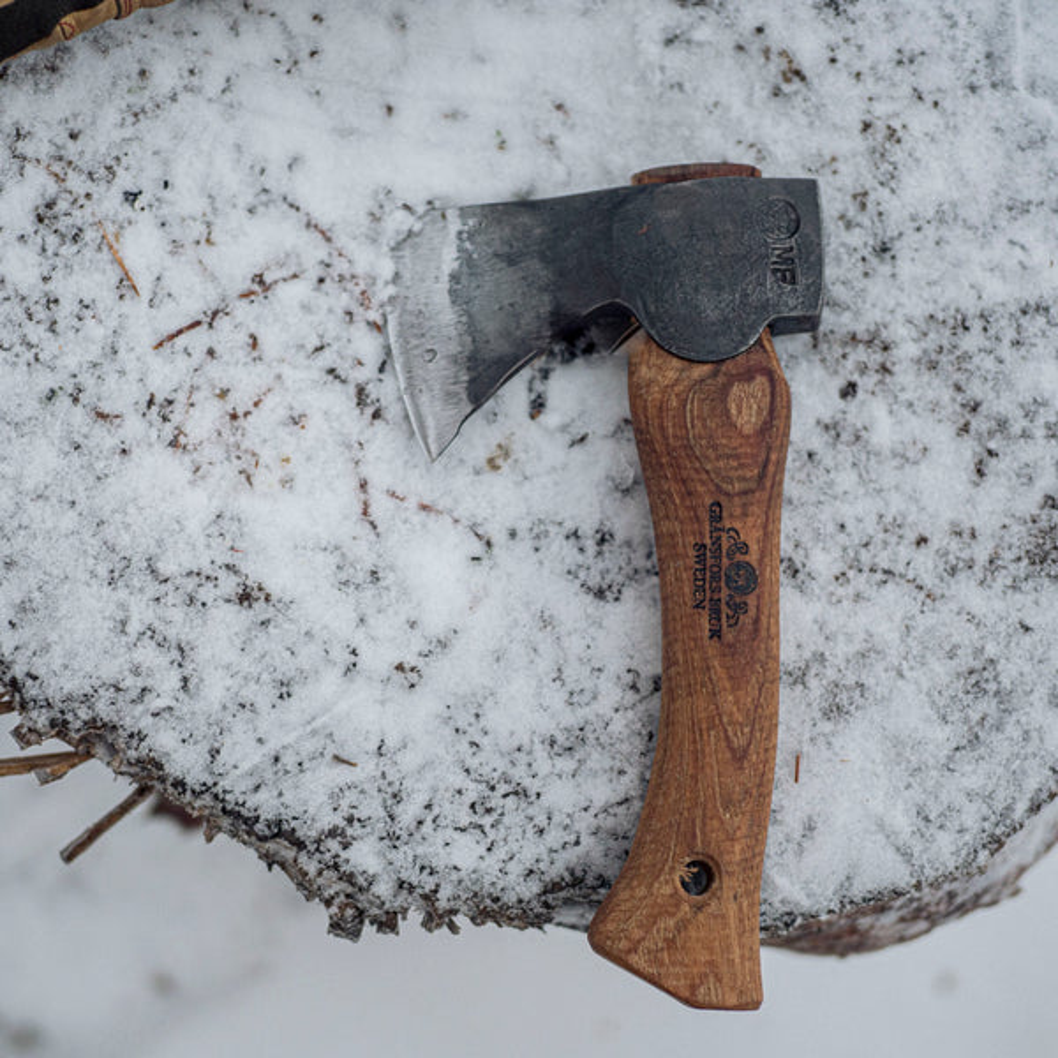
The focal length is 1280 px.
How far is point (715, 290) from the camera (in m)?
0.359
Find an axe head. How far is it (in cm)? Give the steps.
Position in the image: (591, 272)
Endpoints: (387, 328), (820, 233)
Size in the image = sqrt((820 - 387)^2 + (328 - 233)^2) = 443 px
True size ≈ 12.7 cm
Distance = focal length * true size / size in the image = 1280 * 12.7 / 443 = 36.7 cm
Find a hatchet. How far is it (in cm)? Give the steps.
Position in the image: (697, 496)
Endpoints: (605, 193), (739, 1004)
Size in the image = sqrt((739 - 605)^2 + (1004 - 193)^2) = 822 px
True size ≈ 23.2 cm
Distance = focal length * true size / size in the image = 1280 * 23.2 / 822 = 36.1 cm
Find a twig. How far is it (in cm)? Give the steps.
Position in the image: (226, 309)
Endpoints: (152, 348), (298, 272)
Size in the image = sqrt((298 - 152)^2 + (348 - 272)^2) = 165 px
True size ≈ 5.0 cm
Distance = focal length * true size / size in the image = 1280 * 5.0 / 165 = 38.8 cm
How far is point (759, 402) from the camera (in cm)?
35.9
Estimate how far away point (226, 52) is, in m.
0.392
